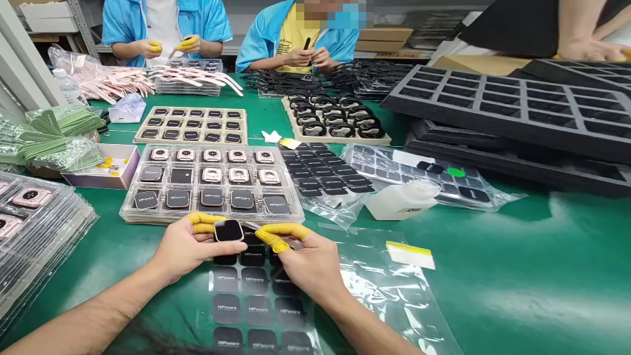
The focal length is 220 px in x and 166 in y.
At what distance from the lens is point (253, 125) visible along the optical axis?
0.659 m

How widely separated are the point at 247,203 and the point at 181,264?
17.0 cm

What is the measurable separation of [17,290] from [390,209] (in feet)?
1.918

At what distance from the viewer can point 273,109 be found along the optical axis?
0.758 metres

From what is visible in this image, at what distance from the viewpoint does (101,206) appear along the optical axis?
0.305 m

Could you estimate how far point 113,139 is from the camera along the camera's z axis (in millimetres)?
425

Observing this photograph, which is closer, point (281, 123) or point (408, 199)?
point (408, 199)

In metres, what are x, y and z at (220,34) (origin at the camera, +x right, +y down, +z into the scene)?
(-0.351, -0.809, 0.888)

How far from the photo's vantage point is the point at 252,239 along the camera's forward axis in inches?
13.79

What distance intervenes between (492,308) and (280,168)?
1.232 feet

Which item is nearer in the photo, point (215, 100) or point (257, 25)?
point (215, 100)

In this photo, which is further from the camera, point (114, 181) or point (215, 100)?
point (215, 100)

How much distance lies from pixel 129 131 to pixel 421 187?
25.03 inches

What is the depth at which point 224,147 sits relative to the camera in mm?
482

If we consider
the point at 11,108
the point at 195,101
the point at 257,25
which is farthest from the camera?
the point at 257,25

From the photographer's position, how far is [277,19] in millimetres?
946

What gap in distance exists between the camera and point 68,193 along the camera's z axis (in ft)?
0.655

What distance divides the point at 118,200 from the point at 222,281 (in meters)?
0.264

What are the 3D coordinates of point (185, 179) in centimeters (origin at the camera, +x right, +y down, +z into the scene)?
(-21.9, 0.5, 37.1)

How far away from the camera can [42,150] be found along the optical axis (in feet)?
0.733

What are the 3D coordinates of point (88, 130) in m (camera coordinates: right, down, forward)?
(-0.443, -0.138, 0.323)

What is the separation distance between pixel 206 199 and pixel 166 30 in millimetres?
1022

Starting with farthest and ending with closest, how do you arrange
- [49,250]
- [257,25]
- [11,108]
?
1. [257,25]
2. [11,108]
3. [49,250]
